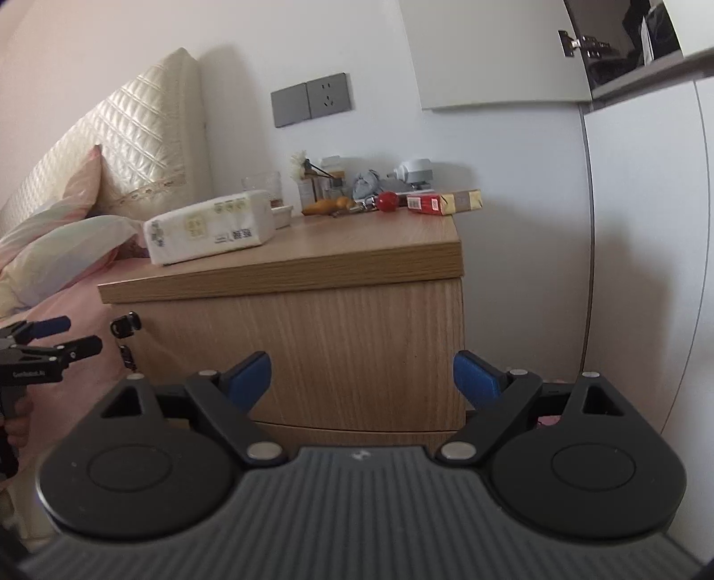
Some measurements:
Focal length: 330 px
Query: Tell me the distance from the camera to the spot at pixel <621, 105>. (Unit: m)
Result: 0.332 m.
Query: Compute the depth of the spot at pixel <469, 247> in camera coordinates. (Unit: m)
Result: 0.625 m.
Query: Can you tell how far the spot at pixel <386, 14> is from the camera (m)?
Result: 0.511 m.
Query: Quick one: the spot at pixel <211, 311> nearer the lens than the spot at pixel <312, 188>?
Result: Yes.
Query: depth from camera for the spot at pixel <360, 363>
(Unit: m)
Result: 0.252 m.
Query: Next, the distance between the spot at pixel <360, 363> and the spot at pixel <621, 105>. (Unit: m)
Result: 0.512 m.
Query: Kindly provide the distance between the spot at pixel <312, 188> and the spot at pixel <386, 14>. (Unit: m)
Result: 0.396 m.
